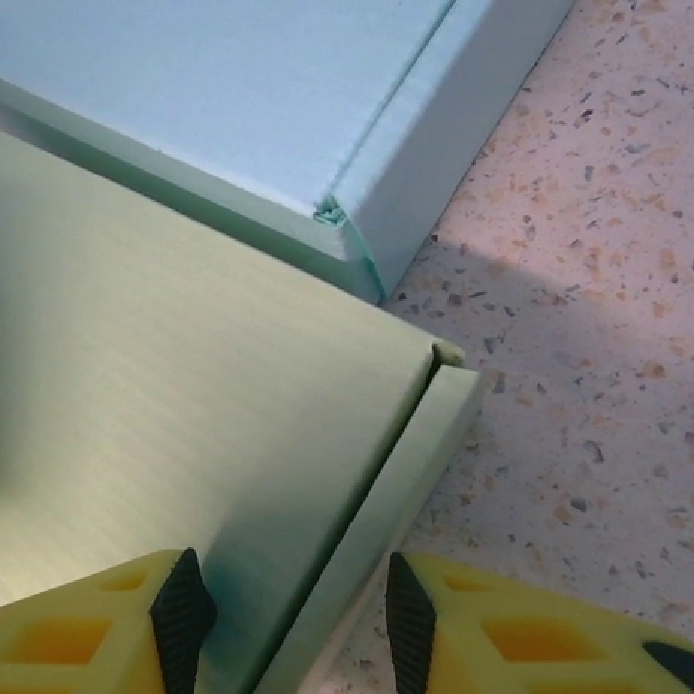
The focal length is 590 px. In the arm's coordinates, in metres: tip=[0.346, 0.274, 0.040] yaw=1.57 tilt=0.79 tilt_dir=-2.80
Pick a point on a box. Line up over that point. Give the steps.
Box: at (314, 127)
Where the gripper would land: (293, 582)
Gap right in the picture ≈ 0.008 m
Gap up in the picture ≈ 0.075 m
Picture right, in the arm's axes = (cos(yaw), sin(yaw)) = (cos(1.57), sin(1.57)) = (0.001, 1.000)
Picture up, in the arm's axes = (-sin(yaw), cos(yaw)) = (-1.000, 0.001)
Move = gap right × picture right + gap up × picture up = 0.008 × (0.001, 1.000) + 0.075 × (-1.000, 0.001) = (-0.075, 0.008) m
Target = tip + move = (0.346, 0.274) + (-0.075, 0.008) = (0.271, 0.282) m
Length of the move = √((-0.075)² + 0.008²) = 0.075 m
Lined up before the move (within 0.02 m)? 0.075 ≥ 0.02, so no
